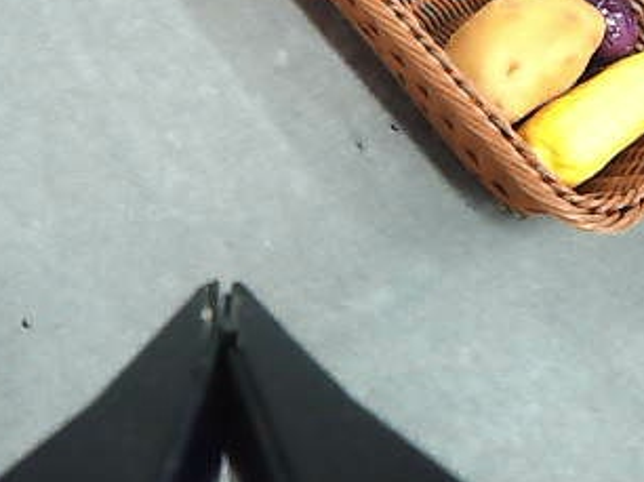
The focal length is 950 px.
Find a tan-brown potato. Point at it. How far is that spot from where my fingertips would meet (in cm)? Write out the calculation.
Where the fingertips would meet: at (222, 314), depth ≈ 13.3 cm
Tan-brown potato: at (531, 41), depth ≈ 46.9 cm
Forward = object depth - fingertip depth = 46.9 - 13.3 = 33.6 cm
Right of the fingertips ≈ 15.1 cm
Down from the fingertips ≈ -6.6 cm
Total distance = √(forward² + right² + down²) = √(33.6² + 15.1² + (-6.6)²) = 37.4 cm
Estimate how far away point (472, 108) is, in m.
0.432
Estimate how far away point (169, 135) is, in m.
0.464
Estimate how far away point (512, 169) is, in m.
0.432
